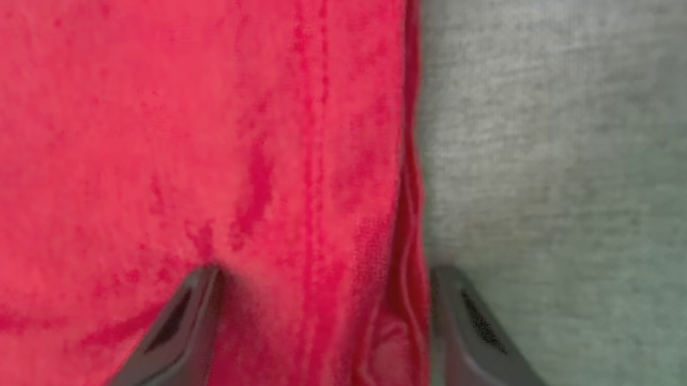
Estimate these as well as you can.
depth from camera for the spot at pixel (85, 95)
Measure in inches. 4 in.
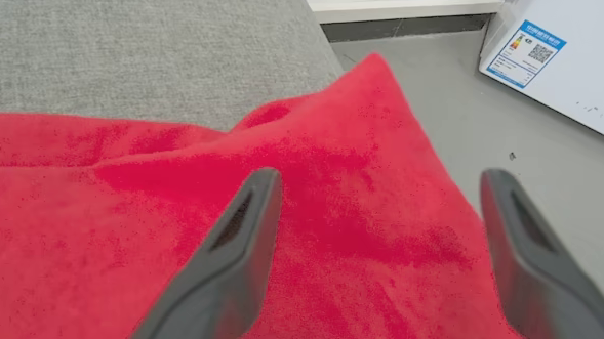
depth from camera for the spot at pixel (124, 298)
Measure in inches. 5 in.
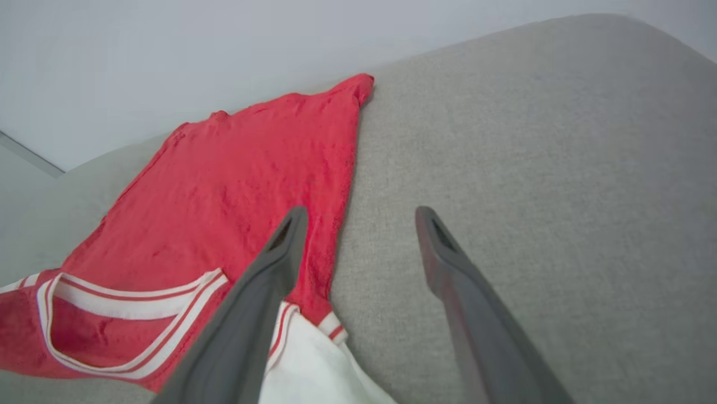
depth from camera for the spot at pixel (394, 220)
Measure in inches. 8 in.
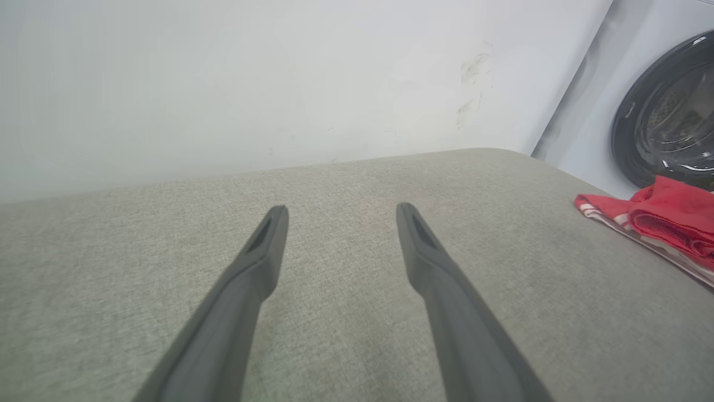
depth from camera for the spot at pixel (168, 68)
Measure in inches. 13 in.
